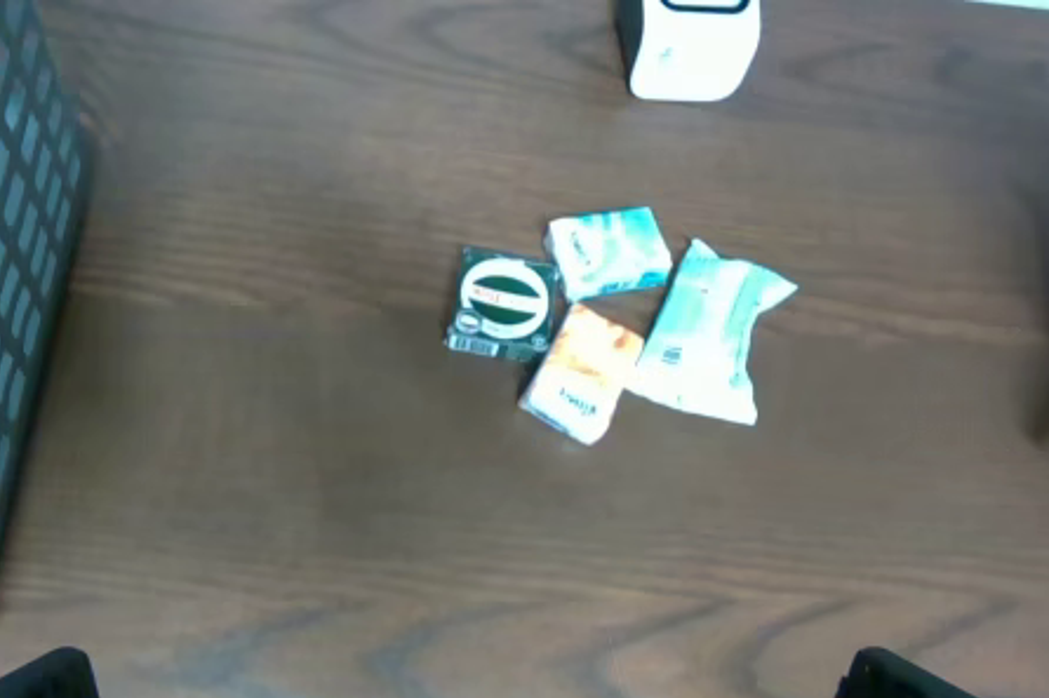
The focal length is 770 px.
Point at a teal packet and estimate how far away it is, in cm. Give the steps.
Pixel: (499, 327)
Edges: (495, 356), (514, 257)
Apparent size = √((514 - 495)² + (356 - 257)²) = 101 px
Real size ≈ 6.6 cm
Depth = focal length · real size / apparent size = 770 · 6.6 / 101 = 50.3 cm
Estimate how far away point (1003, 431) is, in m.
0.526
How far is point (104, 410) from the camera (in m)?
0.446
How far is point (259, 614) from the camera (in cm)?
42.0
